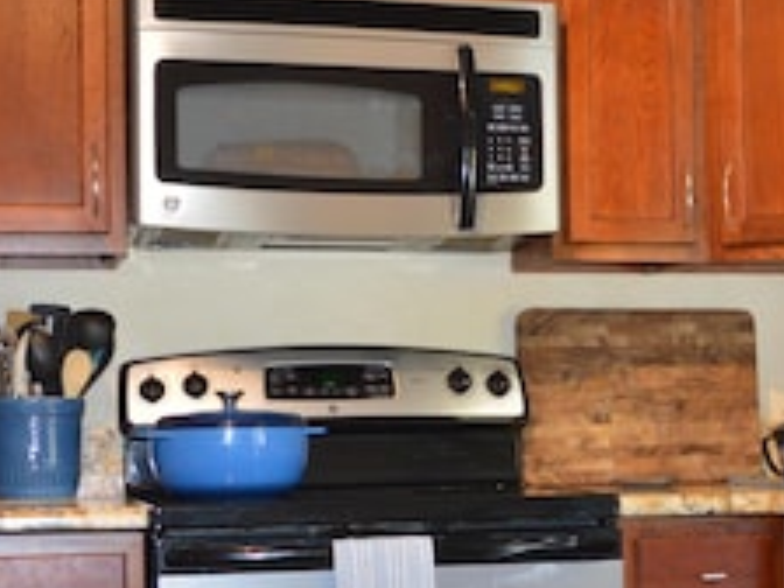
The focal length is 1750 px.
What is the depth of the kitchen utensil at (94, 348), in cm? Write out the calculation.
Edge pixels: (94, 308), (81, 395)
True size ~ 16.2 cm
Apparent size = sqrt((94 - 81)**2 + (395 - 308)**2) = 88 px
Depth = focal length * true size / apparent size = 1750 * 16.2 / 88 = 322.2 cm
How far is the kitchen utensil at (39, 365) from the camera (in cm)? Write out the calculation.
Edge pixels: (41, 327), (39, 395)
True size ~ 12.6 cm
Apparent size = sqrt((41 - 39)**2 + (395 - 327)**2) = 68 px
Depth = focal length * true size / apparent size = 1750 * 12.6 / 68 = 324.3 cm
